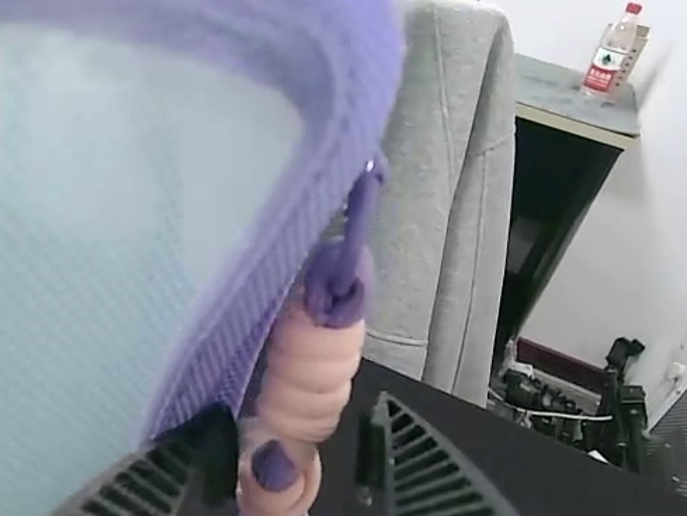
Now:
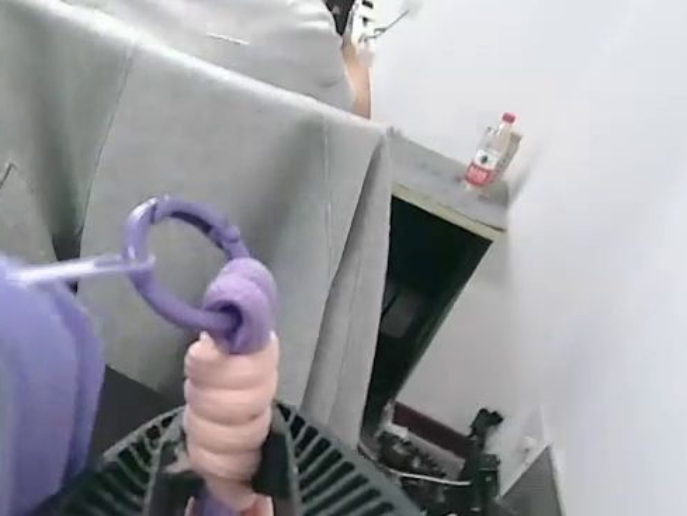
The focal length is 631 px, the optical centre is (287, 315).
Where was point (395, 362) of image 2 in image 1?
[515, 296]
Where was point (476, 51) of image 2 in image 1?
out of view
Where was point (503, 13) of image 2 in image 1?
out of view
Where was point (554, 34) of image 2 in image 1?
out of view
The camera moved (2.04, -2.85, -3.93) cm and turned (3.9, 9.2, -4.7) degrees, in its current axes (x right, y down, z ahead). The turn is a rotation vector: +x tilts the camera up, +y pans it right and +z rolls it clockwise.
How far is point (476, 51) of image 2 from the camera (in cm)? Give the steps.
Same point in image 1: out of view, so can't triangulate
Estimated depth ≈ 167.7 cm
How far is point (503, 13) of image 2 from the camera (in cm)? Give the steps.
Same point in image 1: out of view, so can't triangulate
Estimated depth ≈ 161.5 cm
